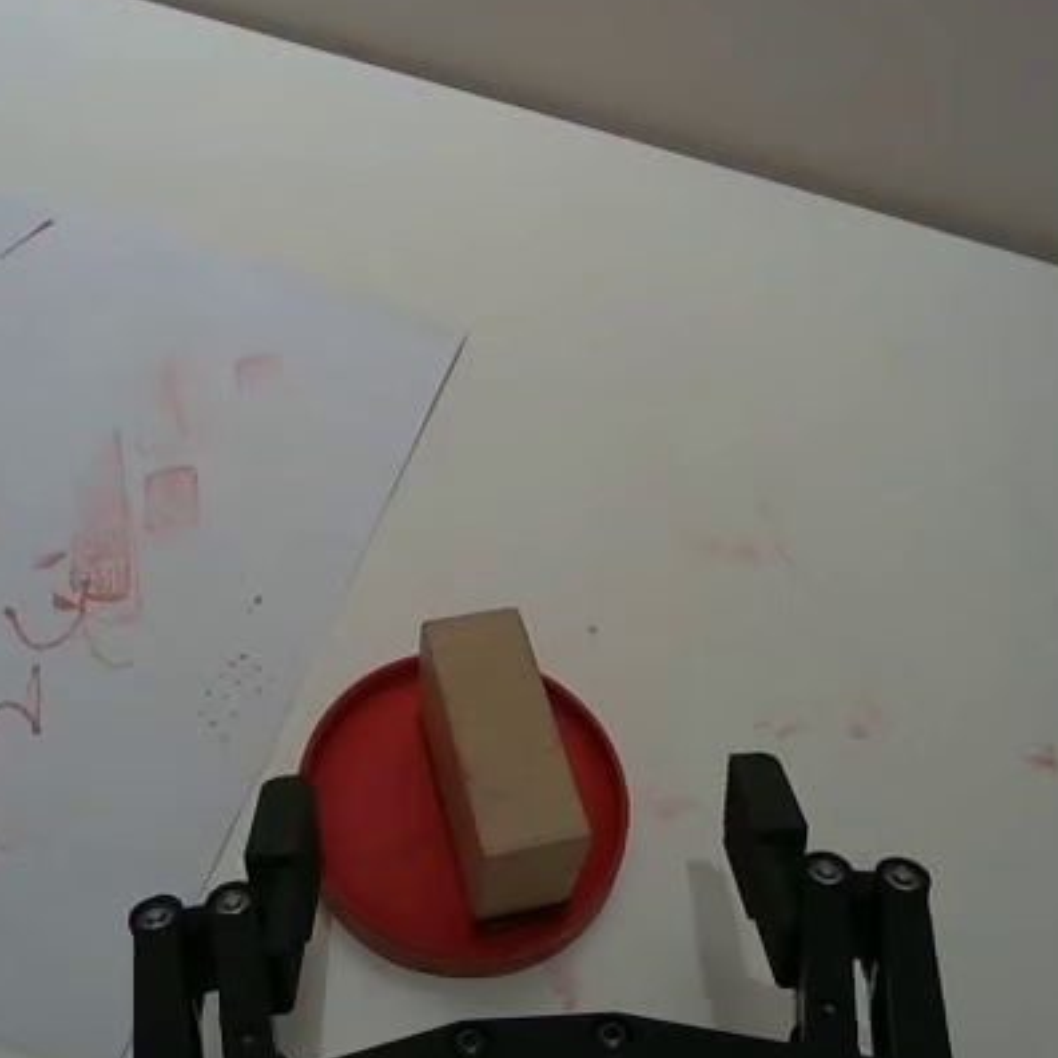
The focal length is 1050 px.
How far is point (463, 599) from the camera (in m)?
0.249
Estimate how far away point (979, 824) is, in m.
0.236
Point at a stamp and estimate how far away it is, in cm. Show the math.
Pixel: (503, 754)
Endpoints: (461, 614), (541, 906)
Size in pixels = √((541 - 461)² + (906 - 614)²) = 303 px
Physical size ≈ 5.6 cm
Depth = focal length · physical size / size in pixels = 1050 · 5.6 / 303 = 19.4 cm
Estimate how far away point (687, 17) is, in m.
0.364
